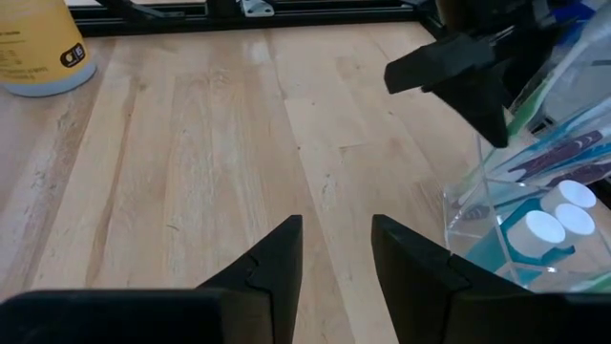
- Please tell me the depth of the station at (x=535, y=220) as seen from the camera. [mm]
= 187
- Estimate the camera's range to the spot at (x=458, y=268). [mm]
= 67
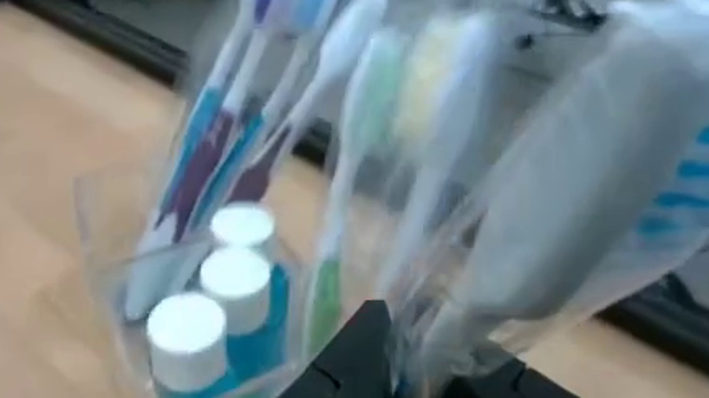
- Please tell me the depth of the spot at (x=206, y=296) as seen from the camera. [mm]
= 166
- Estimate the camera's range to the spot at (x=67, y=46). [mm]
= 478
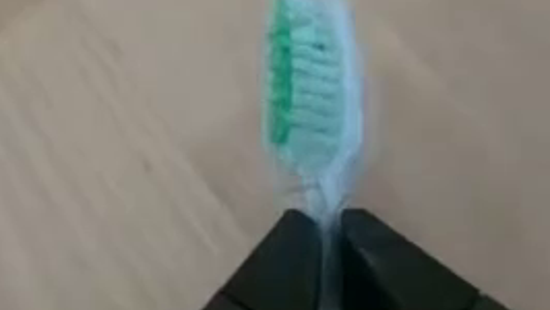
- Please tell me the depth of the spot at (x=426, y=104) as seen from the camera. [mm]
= 131
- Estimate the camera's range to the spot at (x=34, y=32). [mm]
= 148
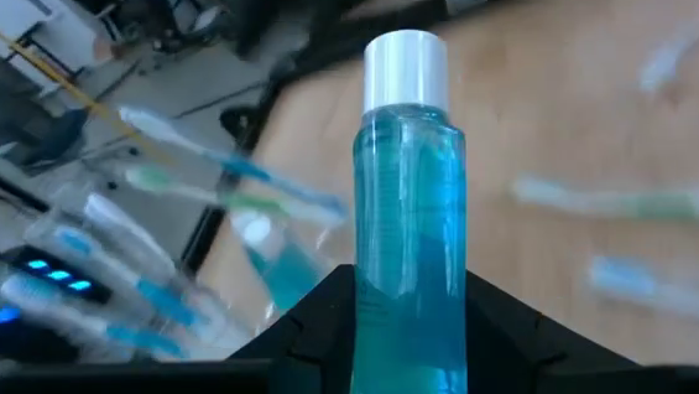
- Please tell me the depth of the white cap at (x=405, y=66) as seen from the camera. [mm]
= 93
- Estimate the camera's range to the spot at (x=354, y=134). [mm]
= 469
